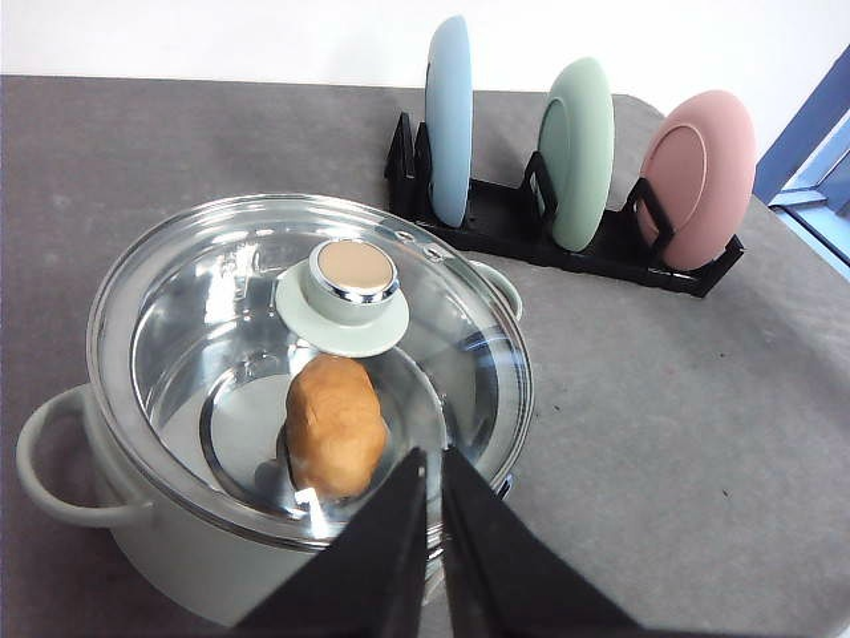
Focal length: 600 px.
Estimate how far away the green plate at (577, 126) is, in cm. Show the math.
Actual span ≈ 19.0 cm
Edges: (570, 249), (580, 60)
Span in pixels = √((580 - 570)² + (249 - 60)²) = 189 px
Distance = focal length × actual span / span in pixels = 600 × 19.0 / 189 = 60.3 cm
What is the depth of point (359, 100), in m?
0.823
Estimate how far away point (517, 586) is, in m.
0.076
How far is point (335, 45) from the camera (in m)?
0.787
